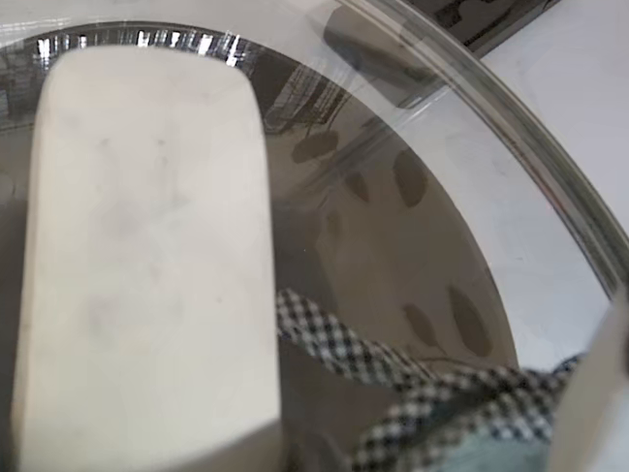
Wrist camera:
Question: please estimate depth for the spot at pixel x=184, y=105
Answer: 109 mm

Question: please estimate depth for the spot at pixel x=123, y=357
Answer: 92 mm

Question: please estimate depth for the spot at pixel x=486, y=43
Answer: 540 mm

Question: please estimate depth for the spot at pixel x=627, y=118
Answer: 571 mm

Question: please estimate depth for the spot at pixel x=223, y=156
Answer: 108 mm

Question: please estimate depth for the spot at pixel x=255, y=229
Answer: 106 mm

